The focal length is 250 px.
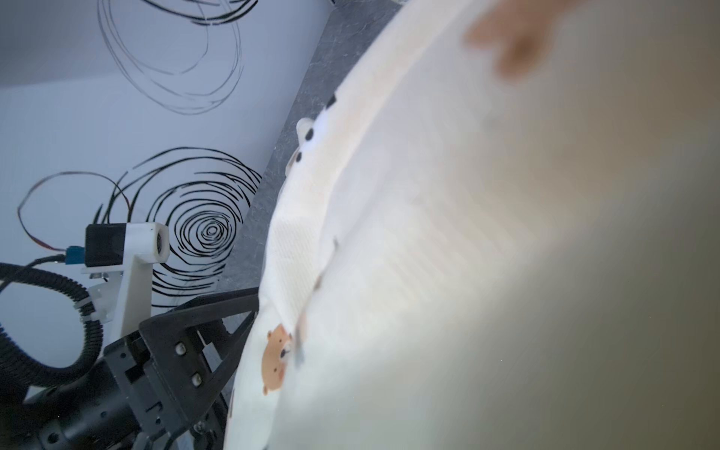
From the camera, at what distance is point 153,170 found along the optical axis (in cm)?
42.8

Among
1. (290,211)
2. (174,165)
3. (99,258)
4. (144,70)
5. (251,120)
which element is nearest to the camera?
(290,211)

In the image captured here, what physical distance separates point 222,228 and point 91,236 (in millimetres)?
354

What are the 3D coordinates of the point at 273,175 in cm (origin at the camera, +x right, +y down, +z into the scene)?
(-14.8, -8.4, 46.5)

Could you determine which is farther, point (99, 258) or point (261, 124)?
point (261, 124)

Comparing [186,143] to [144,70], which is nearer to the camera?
[144,70]

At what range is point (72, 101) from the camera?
345 millimetres

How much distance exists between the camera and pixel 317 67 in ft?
1.524

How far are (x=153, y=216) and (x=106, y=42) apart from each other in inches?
9.59

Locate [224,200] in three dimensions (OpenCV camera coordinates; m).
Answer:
(-0.266, -0.046, 0.520)

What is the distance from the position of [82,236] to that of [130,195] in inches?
3.39

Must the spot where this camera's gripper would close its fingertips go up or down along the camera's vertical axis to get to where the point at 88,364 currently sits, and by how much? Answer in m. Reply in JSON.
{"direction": "down", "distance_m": 0.040}

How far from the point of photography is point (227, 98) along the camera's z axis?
46.8cm

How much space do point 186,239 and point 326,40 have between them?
1.459 ft

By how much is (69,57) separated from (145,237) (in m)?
0.328

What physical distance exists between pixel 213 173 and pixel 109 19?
233 millimetres

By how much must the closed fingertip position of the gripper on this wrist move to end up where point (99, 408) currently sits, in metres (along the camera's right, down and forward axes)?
(-0.170, 0.064, 0.073)

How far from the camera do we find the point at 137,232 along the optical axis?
200 mm

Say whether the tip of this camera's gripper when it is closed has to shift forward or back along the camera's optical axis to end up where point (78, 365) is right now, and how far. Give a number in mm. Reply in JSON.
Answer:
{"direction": "forward", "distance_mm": 76}

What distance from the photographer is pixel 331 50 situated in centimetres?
45.0

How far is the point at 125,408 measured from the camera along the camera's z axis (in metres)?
0.172

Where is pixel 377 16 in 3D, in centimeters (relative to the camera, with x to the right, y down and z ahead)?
(3.8, -30.5, 39.7)

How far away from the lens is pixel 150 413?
153mm

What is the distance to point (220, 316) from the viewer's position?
0.177 m

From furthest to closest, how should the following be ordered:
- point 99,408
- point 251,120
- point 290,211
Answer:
point 251,120 → point 99,408 → point 290,211

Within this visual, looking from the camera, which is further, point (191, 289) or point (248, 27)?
point (191, 289)

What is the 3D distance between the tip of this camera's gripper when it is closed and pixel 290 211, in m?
0.073
